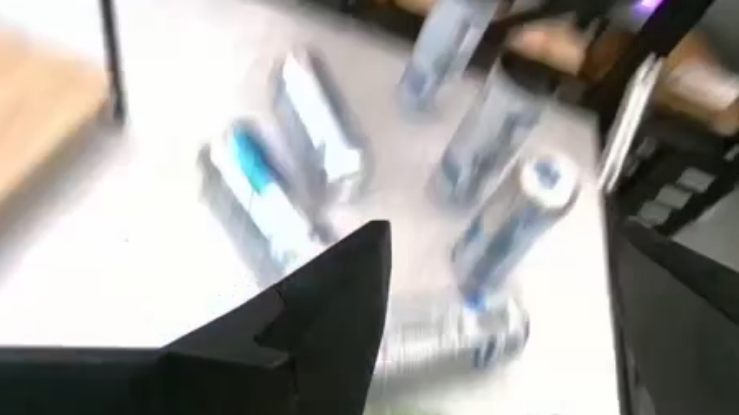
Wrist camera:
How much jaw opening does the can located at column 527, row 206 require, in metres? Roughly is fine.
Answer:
0.05 m
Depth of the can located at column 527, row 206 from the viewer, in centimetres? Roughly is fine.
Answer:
40 cm
